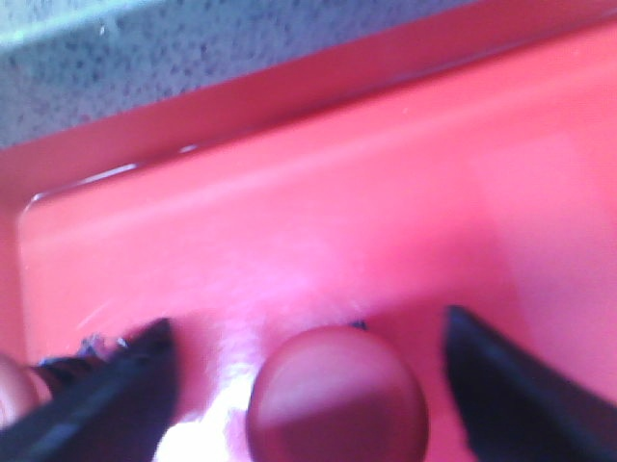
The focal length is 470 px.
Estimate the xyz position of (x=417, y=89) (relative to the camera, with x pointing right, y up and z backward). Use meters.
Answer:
(0.045, 0.053, -0.193)

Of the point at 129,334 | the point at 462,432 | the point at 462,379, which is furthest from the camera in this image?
the point at 129,334

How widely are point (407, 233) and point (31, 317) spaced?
0.492ft

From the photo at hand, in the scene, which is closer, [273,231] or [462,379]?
[462,379]

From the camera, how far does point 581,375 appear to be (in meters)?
0.161

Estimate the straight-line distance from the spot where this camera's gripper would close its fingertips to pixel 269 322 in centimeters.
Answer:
6.3

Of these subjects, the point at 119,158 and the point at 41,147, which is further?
the point at 119,158

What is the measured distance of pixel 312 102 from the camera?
186 millimetres

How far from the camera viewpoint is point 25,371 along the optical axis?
111 millimetres

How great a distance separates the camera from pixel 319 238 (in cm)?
18.3

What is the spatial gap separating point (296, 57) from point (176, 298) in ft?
0.327

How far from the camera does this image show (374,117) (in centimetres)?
19.3

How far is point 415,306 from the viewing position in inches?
6.79

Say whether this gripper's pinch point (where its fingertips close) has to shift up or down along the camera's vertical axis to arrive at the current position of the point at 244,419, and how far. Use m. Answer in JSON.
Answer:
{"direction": "down", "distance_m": 0.039}

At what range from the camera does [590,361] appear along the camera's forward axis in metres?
0.162

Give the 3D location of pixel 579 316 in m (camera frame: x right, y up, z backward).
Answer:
(0.095, -0.033, -0.166)

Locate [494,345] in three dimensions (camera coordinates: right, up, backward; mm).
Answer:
(37, -24, -93)

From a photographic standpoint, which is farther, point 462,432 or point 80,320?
point 80,320

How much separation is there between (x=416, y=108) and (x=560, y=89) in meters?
0.056

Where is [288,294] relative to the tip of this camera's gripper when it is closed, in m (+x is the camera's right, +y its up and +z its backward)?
(-0.009, 0.004, -0.062)

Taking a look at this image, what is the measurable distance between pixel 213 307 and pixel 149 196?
0.176 ft

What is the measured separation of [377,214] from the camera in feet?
0.600

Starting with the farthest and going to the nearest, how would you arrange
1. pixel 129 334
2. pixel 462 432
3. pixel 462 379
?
pixel 129 334 > pixel 462 432 > pixel 462 379

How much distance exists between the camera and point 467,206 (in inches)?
7.08

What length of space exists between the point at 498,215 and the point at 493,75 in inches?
2.28

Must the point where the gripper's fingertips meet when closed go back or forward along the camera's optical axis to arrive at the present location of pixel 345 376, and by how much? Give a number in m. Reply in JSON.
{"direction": "back", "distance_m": 0.020}

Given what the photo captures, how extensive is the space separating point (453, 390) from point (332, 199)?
9.0 cm
